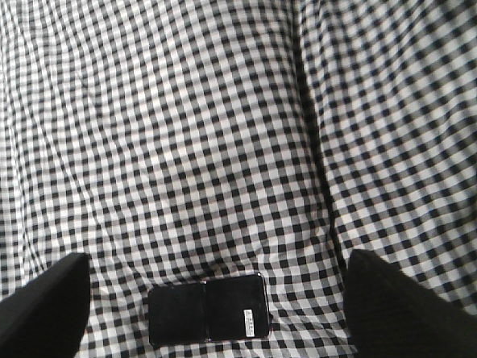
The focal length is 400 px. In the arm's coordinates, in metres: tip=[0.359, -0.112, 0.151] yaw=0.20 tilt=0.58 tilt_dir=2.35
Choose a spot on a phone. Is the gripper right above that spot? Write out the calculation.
Phone: at (209, 311)
Going straight down, the gripper lands at: (320, 241)
Offset right in the image ≈ -0.145 m
Offset up in the image ≈ -0.096 m
Image right, in the arm's axes = (cos(yaw), sin(yaw)) = (cos(0.20), sin(0.20)) = (0.980, 0.199)
Image up, in the arm's axes = (-sin(yaw), cos(yaw)) = (-0.199, 0.980)
Move = offset right × image right + offset up × image up = -0.145 × (0.980, 0.199) + (-0.096) × (-0.199, 0.980) = (-0.123, -0.123) m
Target = tip + move = (0.359, -0.112) + (-0.123, -0.123) = (0.236, -0.235) m
Distance to move = √((-0.123)² + (-0.123)²) = 0.174 m
Lined up (within 0.02 m)? 0.174 ≥ 0.02, so no
